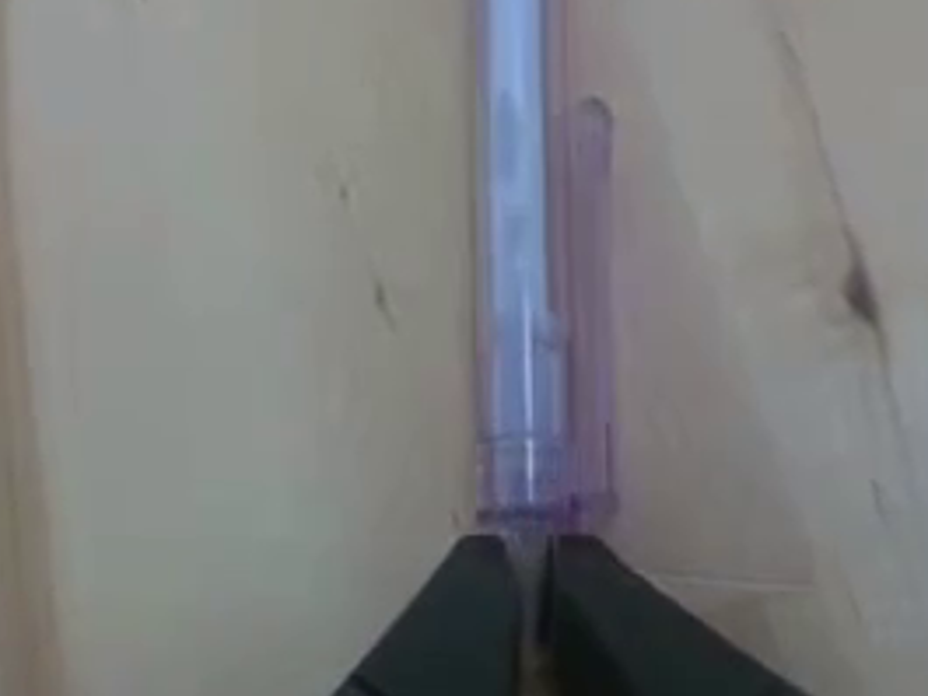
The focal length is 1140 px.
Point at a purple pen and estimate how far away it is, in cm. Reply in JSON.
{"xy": [541, 141], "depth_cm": 10.4}
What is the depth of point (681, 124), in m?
0.10
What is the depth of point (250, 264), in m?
0.11
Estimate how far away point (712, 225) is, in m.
0.09
